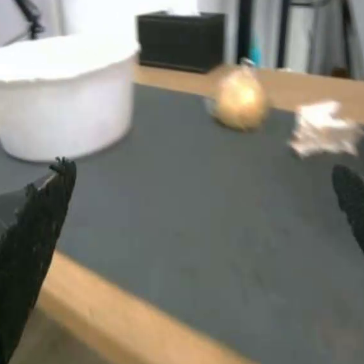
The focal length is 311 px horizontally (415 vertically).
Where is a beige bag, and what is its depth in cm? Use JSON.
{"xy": [239, 100], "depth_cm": 45.7}
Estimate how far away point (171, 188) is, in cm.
35.7
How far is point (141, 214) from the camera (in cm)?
32.5
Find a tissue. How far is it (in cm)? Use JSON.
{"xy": [323, 130], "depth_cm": 41.4}
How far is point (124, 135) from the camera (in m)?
0.459
